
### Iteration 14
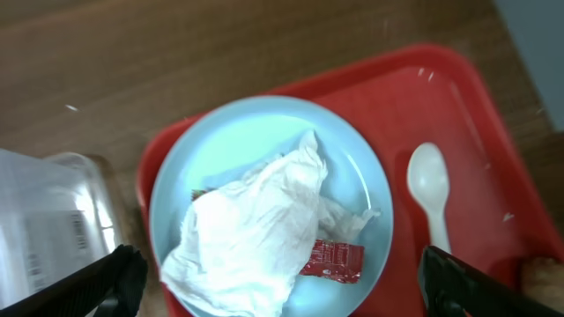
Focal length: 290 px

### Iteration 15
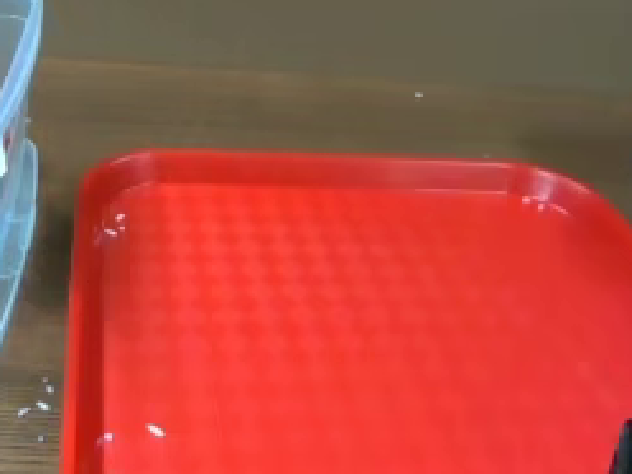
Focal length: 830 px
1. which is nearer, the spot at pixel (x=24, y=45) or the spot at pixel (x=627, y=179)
The spot at pixel (x=24, y=45).
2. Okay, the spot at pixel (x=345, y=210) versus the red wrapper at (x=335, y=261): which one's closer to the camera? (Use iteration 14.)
The red wrapper at (x=335, y=261).
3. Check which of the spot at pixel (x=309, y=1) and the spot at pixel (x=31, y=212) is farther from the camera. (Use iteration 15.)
The spot at pixel (x=309, y=1).
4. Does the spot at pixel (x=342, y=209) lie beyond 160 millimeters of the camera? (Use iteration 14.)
Yes.
